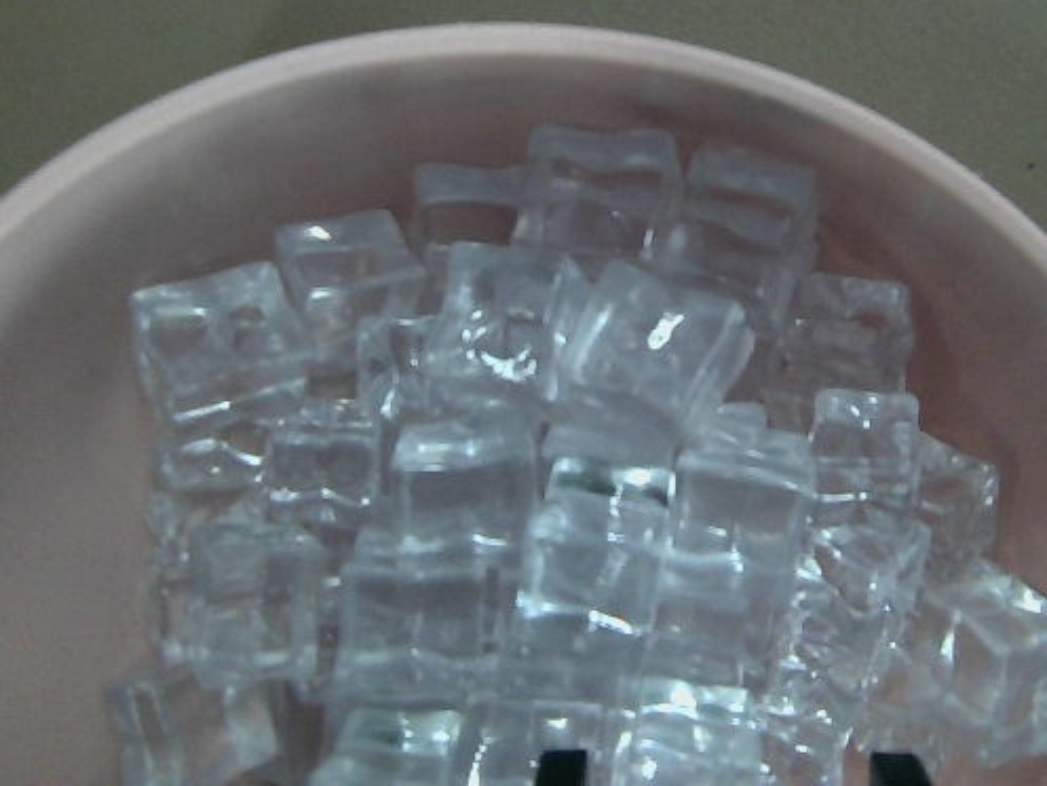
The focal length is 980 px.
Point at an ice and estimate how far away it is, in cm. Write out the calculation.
Position in the image: (222, 343)
Edge pixels: (205, 278), (238, 416)
Apparent size = sqrt((238 - 205)^2 + (416 - 278)^2) = 142 px
Real size ≈ 2.5 cm
Depth = focal length * real size / apparent size = 980 * 2.5 / 142 = 17.3 cm
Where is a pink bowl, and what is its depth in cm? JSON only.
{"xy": [1029, 375], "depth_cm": 15.0}
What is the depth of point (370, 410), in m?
0.172
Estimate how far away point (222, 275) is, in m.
0.169
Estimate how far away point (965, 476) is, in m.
0.177
